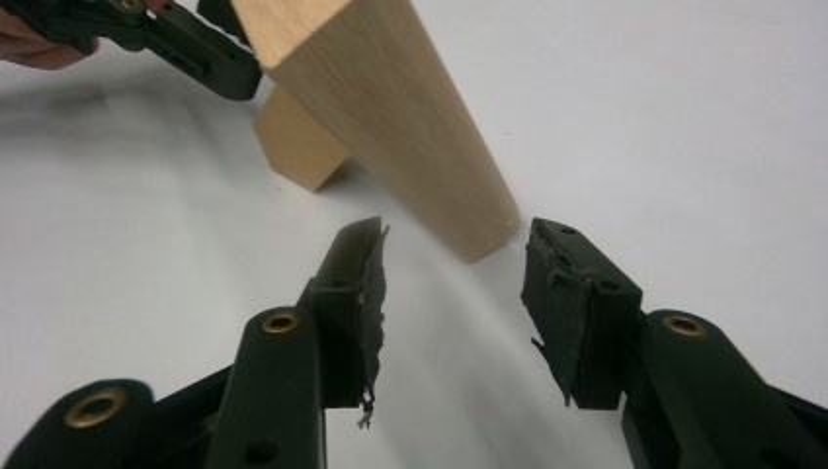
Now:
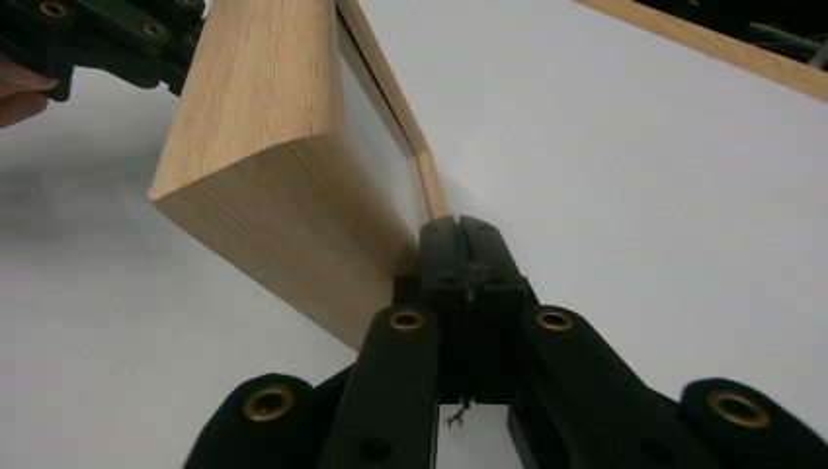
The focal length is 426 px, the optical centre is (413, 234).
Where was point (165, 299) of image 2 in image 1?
[204, 191]
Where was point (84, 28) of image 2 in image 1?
moved
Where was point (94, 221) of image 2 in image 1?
[150, 128]
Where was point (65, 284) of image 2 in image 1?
[127, 177]
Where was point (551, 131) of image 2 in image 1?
[578, 46]
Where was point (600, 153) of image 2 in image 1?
[627, 66]
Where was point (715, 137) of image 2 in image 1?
[764, 48]
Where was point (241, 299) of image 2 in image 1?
[266, 193]
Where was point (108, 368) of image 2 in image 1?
[158, 241]
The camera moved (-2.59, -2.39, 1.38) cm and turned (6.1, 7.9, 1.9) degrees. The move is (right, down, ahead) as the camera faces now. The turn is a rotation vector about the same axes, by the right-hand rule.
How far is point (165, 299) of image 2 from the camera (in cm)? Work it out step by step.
Same point in image 1: (204, 191)
Lens distortion: small
Without the rotation = (204, 191) rotated by (-6.1, -7.9, -1.9) degrees = (126, 243)
Shift in y = 243 - 299 = -56 px
Pixels from centre = 243 - 234 = 9 px
Depth = (focal length * move down - pixels from centre * move ahead) / shift = (426 * (-2.39) - 9 * 1.38) / (-56) = (-1018.14 - 12.42) / (-56) = -1030.56 / (-56) = 18.4 cm
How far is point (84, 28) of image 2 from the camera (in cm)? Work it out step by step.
Same point in image 1: it moved, so can't triangulate
Estimated depth: about 11.6 cm
